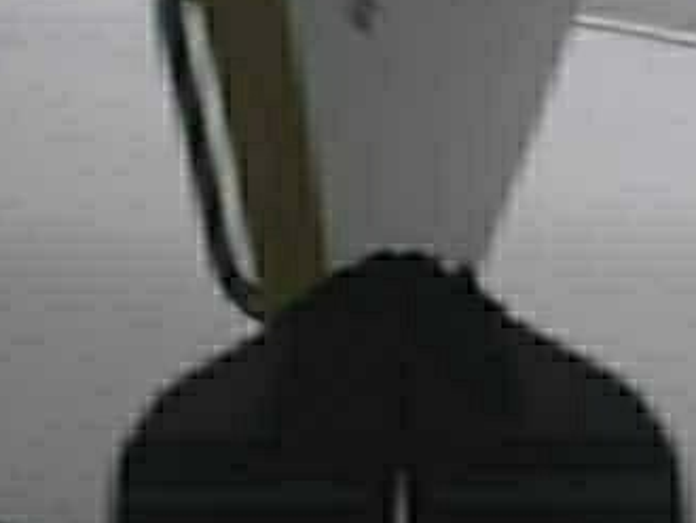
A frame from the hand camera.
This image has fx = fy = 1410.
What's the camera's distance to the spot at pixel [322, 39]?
~8.6in
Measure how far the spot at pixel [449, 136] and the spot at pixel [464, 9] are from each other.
~1.2in
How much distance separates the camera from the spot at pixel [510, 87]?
~15.4in
